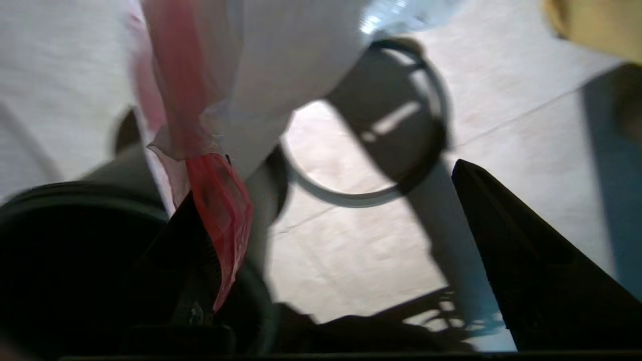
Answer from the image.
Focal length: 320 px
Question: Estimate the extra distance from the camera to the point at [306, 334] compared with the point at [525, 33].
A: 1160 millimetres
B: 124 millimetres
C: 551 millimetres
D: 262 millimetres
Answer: D

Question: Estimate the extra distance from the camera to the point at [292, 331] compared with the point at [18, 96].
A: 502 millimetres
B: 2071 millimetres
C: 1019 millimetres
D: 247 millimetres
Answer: D

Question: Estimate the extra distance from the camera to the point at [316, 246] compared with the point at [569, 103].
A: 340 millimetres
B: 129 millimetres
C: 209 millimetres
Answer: B

